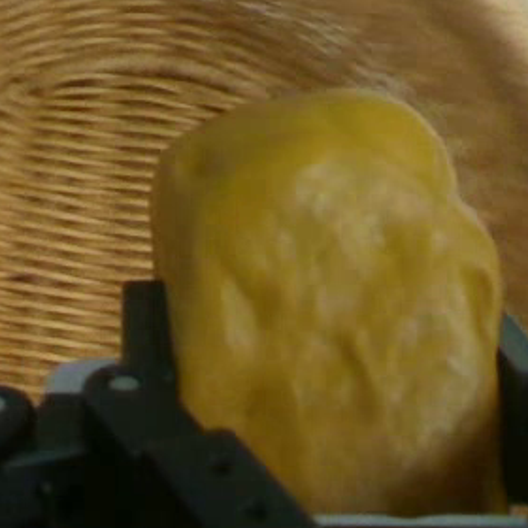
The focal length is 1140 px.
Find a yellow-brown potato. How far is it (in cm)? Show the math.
Position in the image: (327, 264)
Edge pixels: (171, 315), (500, 294)
Apparent size = √((500 - 171)² + (315 - 294)²) = 330 px
Real size ≈ 4.3 cm
Depth = focal length × real size / apparent size = 1140 × 4.3 / 330 = 14.9 cm
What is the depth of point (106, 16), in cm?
34.5
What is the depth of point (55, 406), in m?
0.139
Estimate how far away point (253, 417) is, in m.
0.141
